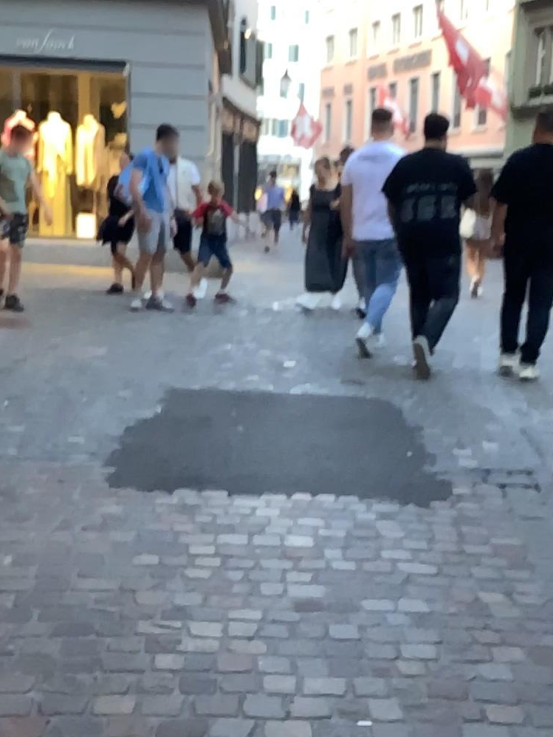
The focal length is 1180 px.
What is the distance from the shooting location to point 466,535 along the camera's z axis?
4.17 meters

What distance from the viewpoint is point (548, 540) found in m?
4.14

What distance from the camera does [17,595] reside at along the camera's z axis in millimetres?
3427

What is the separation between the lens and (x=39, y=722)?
104 inches

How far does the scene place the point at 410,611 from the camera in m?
3.40

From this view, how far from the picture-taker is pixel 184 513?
4290 mm
